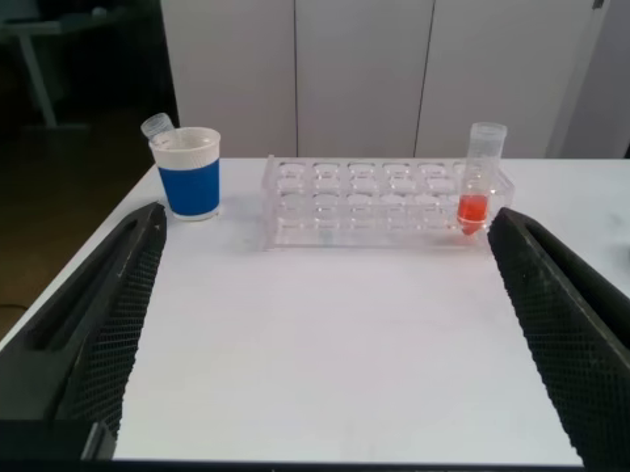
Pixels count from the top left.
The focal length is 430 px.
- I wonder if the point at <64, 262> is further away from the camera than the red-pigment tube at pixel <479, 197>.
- Yes.
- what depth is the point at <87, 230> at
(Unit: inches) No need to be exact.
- 75 in.
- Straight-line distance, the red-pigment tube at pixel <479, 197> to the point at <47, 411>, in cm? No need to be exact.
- 41 cm.
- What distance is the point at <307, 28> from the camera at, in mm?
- 1267 mm.
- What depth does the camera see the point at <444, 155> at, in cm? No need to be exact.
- 138 cm.
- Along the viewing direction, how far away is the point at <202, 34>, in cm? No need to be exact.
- 110 cm.
